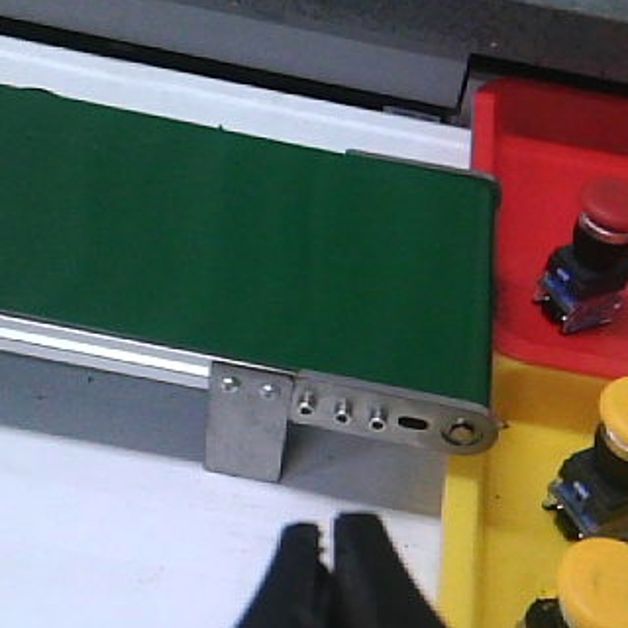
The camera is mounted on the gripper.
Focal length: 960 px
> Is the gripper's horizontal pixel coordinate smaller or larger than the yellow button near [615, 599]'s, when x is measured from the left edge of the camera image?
Smaller.
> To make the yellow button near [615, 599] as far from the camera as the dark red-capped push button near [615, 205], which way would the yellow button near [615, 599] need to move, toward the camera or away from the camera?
Away from the camera.
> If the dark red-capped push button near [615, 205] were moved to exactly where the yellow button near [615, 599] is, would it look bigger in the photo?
Yes.
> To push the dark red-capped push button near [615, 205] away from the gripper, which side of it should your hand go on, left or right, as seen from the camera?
Left.
